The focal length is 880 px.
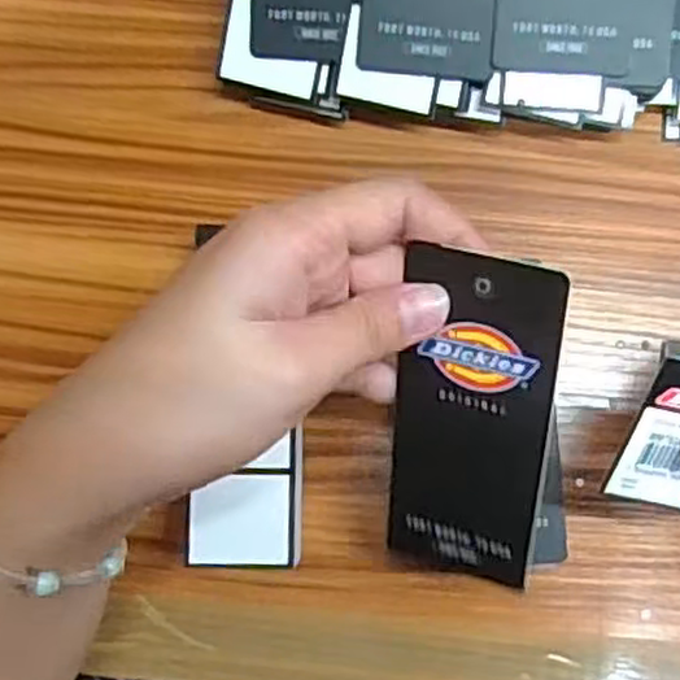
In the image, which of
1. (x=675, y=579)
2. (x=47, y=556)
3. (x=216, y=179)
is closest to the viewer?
(x=47, y=556)

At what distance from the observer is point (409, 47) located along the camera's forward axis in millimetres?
321

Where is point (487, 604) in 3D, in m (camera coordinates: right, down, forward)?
(0.055, 0.098, 0.318)

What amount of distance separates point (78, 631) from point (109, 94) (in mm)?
206

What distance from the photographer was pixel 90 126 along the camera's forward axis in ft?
1.19

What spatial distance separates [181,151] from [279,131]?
0.127ft

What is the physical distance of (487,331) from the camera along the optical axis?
0.821 ft

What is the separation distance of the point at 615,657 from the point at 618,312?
0.422 ft

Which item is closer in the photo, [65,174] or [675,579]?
[675,579]

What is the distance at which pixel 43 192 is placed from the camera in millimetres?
360

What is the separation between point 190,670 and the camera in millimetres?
331

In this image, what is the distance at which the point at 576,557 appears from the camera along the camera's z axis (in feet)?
1.03

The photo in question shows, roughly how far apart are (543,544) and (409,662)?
2.67 inches

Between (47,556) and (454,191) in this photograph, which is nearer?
(47,556)

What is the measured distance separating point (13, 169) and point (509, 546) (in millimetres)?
239

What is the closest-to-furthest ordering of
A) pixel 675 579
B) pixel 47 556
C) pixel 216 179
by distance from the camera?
pixel 47 556, pixel 675 579, pixel 216 179

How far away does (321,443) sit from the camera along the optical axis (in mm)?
332

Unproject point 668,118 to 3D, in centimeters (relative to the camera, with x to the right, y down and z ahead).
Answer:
(12.5, -8.4, 32.6)

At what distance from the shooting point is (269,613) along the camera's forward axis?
324 mm

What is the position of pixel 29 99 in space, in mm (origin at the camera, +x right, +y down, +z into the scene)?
(-118, -92, 368)

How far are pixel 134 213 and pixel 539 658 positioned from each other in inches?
8.89

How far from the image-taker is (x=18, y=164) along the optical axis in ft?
1.20
